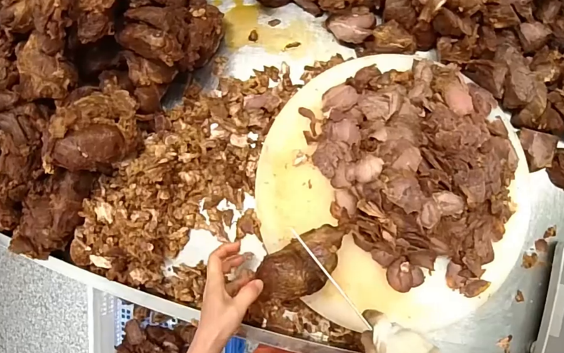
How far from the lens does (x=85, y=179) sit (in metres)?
0.590

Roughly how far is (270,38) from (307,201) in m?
0.292

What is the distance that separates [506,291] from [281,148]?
44.4 cm

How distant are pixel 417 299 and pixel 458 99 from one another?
303mm

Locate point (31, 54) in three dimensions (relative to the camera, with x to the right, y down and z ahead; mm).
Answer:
(-397, -197, 506)

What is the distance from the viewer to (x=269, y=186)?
590 mm

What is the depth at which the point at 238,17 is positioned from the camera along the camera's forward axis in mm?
660

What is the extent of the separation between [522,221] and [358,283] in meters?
0.287

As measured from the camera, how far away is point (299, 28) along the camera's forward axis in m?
0.647

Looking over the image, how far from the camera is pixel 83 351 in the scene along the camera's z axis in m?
1.485

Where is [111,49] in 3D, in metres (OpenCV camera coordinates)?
(-0.278, -0.210, 0.575)

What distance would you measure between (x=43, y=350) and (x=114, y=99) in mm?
1632

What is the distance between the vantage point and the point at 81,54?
0.573 m

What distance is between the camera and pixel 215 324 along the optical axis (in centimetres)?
44.1

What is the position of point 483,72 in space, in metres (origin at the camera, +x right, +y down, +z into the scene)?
(0.317, -0.169, 0.549)

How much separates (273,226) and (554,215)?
483 millimetres

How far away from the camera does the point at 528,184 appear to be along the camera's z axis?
1.808 feet

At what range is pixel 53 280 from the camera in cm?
151.1
